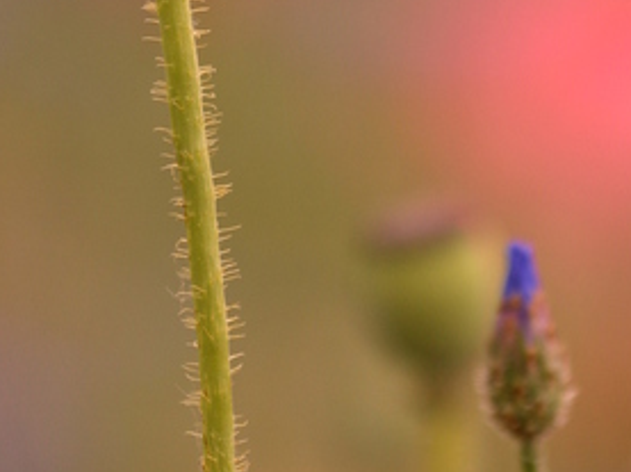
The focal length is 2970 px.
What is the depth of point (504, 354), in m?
0.20
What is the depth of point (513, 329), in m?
0.20
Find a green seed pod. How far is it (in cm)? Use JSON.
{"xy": [431, 288], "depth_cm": 28.6}
